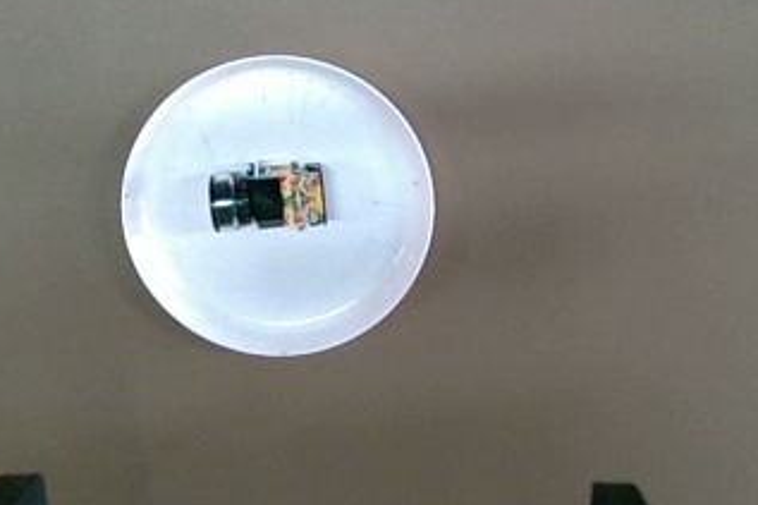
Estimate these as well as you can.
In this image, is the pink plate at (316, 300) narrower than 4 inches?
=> No
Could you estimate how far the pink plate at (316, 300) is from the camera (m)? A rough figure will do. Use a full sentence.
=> The pink plate at (316, 300) has a depth from the camera of 0.58 meters.
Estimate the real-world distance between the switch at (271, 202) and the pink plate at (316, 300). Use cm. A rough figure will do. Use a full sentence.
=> The actual distance between the switch at (271, 202) and the pink plate at (316, 300) is close to 8 centimeters.
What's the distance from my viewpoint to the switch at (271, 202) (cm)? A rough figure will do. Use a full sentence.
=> The switch at (271, 202) has a depth from the camera of 54 centimeters.
